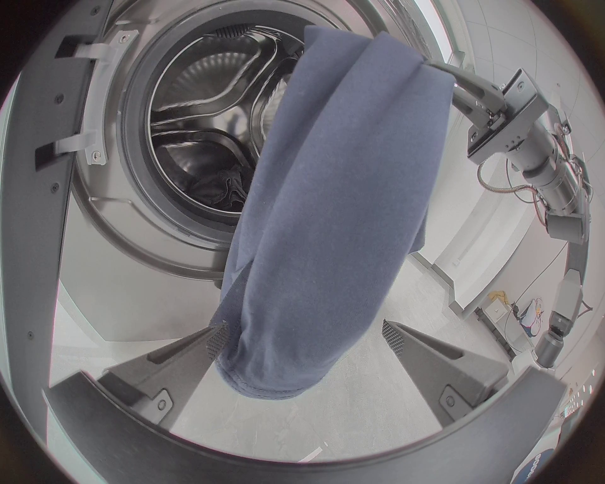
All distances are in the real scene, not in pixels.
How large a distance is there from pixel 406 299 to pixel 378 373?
691 mm

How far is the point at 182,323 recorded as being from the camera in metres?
0.27

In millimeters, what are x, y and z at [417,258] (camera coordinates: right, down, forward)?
(1612, 248, 2001)

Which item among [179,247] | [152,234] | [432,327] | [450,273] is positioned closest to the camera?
[152,234]

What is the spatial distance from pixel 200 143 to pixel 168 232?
0.30 m

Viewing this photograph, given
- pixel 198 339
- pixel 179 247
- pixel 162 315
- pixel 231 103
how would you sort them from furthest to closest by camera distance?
1. pixel 231 103
2. pixel 162 315
3. pixel 179 247
4. pixel 198 339

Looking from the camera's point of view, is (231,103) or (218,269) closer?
(218,269)

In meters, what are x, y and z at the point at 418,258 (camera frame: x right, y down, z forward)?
(1.618, 0.237, 1.973)

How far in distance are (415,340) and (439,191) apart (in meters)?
2.47

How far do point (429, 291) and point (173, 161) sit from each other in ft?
6.39

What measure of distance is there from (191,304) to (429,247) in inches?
98.19

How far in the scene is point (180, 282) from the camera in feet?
0.69

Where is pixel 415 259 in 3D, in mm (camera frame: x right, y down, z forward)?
(1571, 259, 1984)

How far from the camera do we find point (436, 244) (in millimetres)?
1797

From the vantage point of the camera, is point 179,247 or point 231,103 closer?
point 179,247

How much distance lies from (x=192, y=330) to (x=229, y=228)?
0.28 meters

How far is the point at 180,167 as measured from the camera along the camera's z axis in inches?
13.21

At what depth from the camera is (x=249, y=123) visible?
13.72 inches

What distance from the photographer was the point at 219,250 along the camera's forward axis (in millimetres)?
223

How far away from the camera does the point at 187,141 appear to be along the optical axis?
0.31 m

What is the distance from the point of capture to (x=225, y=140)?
35.2 cm

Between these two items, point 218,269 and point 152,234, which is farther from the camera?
point 218,269

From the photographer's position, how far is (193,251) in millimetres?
200
